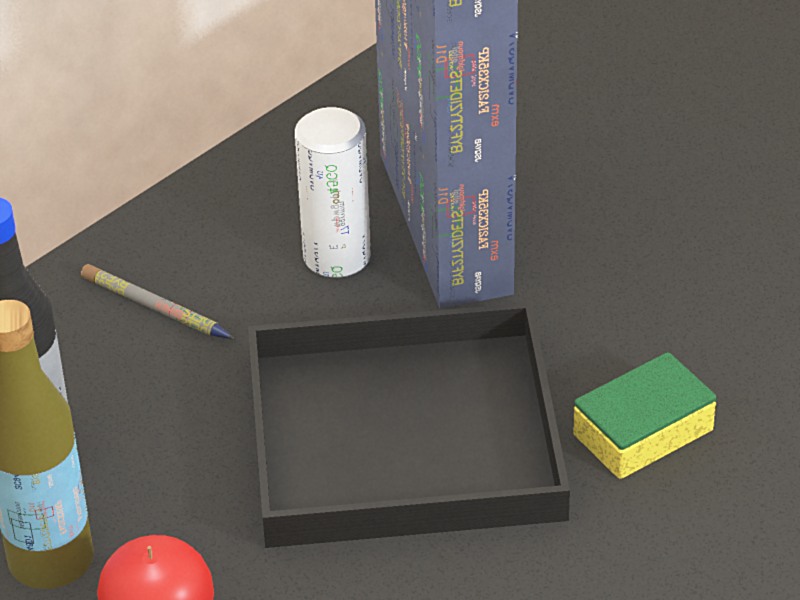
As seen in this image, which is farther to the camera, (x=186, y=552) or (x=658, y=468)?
(x=658, y=468)

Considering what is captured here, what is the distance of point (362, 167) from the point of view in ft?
6.00

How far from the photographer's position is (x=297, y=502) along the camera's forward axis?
1717 millimetres

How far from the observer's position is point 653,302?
186.3 cm

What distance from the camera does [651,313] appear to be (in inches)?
73.00

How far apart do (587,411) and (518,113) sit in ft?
1.27

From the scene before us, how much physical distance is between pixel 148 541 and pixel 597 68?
2.233 ft

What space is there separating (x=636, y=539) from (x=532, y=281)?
0.27 meters

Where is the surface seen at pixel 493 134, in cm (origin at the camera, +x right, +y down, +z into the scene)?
(6.8, -12.0, 175.7)

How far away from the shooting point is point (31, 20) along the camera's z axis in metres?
2.10

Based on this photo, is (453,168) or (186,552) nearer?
(186,552)

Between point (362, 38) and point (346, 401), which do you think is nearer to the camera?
point (346, 401)

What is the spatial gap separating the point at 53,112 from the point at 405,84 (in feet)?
1.53

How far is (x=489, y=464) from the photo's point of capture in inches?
68.47

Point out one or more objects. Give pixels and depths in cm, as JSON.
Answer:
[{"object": "can", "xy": [333, 192], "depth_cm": 182.6}, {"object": "marker", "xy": [154, 302], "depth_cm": 186.1}]

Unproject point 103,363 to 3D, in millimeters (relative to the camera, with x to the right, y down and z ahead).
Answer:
(-224, 48, 1828)

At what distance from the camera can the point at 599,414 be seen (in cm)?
172.7

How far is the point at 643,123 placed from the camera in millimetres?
2022
